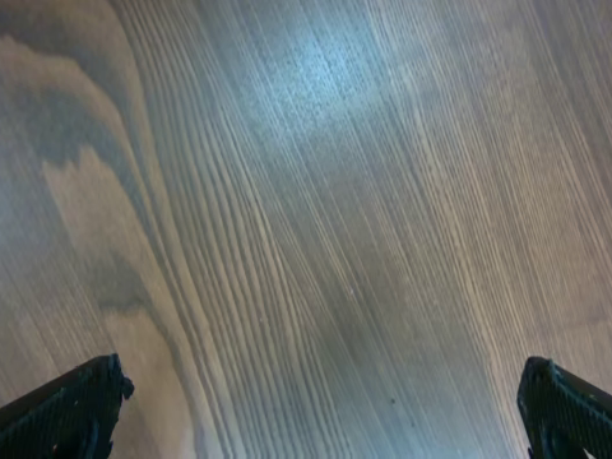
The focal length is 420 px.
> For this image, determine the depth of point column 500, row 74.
298 mm
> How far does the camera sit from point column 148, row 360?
339 mm
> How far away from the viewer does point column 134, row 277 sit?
333 mm
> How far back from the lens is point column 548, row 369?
82 mm
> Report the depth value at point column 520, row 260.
310 mm
